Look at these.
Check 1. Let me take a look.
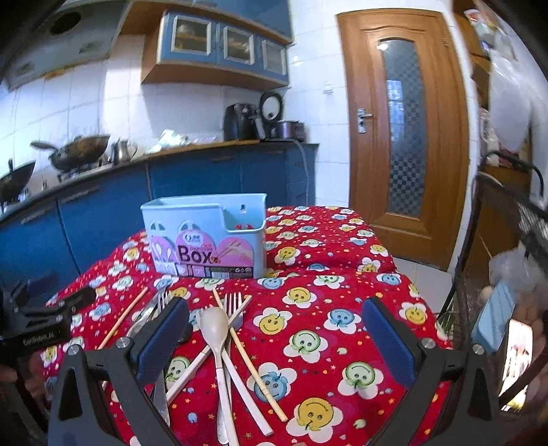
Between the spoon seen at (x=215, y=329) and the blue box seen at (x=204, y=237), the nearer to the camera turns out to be the spoon.
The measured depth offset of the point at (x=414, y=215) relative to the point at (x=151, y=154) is 0.56 metres.
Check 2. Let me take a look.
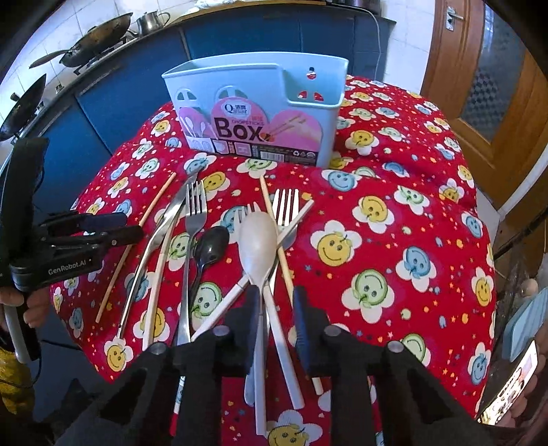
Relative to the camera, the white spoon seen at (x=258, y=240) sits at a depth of 0.15 metres.
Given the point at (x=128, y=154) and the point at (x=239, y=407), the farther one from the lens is the point at (x=128, y=154).
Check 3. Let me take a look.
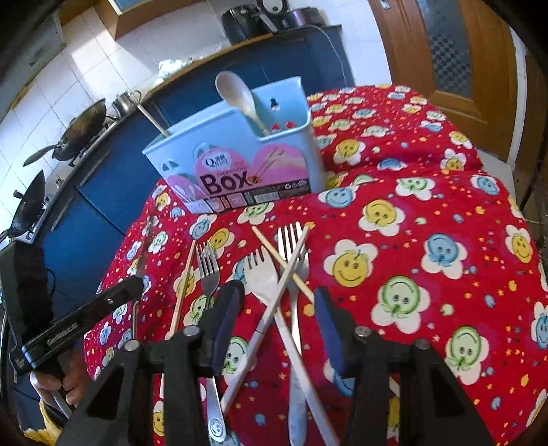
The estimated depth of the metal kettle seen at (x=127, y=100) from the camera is 0.67 metres.
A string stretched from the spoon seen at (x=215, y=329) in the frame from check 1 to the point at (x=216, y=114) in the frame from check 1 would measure 1.57 metres.
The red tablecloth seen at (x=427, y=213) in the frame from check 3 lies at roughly 0.14 metres from the camera.
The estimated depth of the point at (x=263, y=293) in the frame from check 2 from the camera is 0.14 metres.
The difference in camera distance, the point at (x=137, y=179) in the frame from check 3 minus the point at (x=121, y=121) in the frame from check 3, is 0.13 metres.
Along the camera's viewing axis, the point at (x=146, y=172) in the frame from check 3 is 0.60 metres out.
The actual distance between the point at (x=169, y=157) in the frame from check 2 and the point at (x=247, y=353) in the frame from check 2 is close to 0.26 metres.
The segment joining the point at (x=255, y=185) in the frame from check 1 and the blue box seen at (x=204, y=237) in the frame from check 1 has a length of 0.91 metres.
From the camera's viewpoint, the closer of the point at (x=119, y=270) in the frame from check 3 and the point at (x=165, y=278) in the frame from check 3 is the point at (x=165, y=278) in the frame from check 3.
